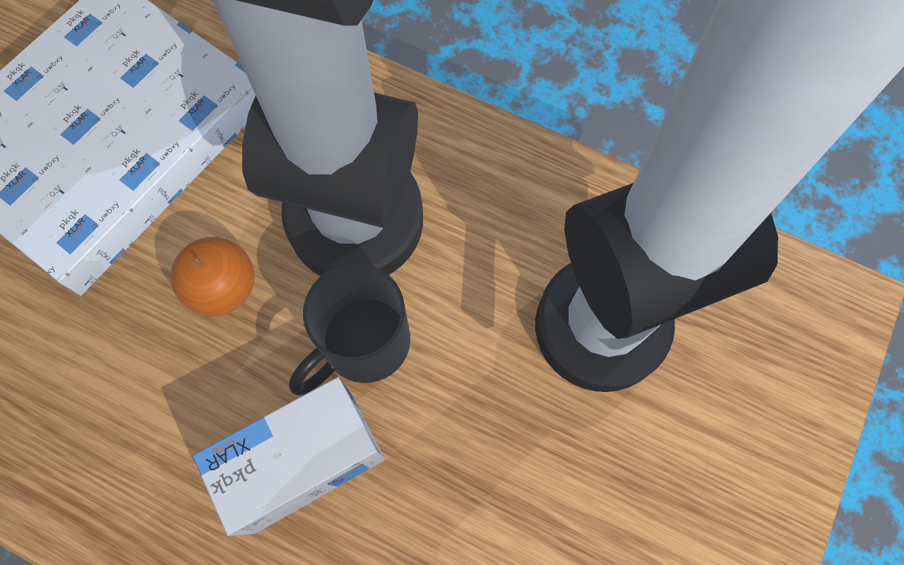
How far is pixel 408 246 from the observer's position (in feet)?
2.020

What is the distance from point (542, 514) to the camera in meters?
0.575

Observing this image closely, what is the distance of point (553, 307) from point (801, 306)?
0.229 meters

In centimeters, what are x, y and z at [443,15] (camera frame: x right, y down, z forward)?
(-1.7, -56.5, 150.4)

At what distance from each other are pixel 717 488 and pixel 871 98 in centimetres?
41.3

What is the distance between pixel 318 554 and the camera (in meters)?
0.564

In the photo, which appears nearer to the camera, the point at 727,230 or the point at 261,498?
the point at 727,230

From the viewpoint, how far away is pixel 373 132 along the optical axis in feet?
1.575

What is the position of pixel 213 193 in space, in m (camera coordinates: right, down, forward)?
(-0.222, -0.083, 0.662)

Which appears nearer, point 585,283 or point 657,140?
point 657,140

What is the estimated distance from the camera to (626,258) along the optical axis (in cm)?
38.9

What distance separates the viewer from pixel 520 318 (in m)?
0.627

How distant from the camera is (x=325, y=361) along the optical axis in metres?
0.613

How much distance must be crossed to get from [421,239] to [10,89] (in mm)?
399

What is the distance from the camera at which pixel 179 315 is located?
0.625 m

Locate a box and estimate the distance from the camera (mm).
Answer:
[287,459], 511 mm

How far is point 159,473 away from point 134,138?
0.293m

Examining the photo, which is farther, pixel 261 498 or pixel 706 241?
pixel 261 498
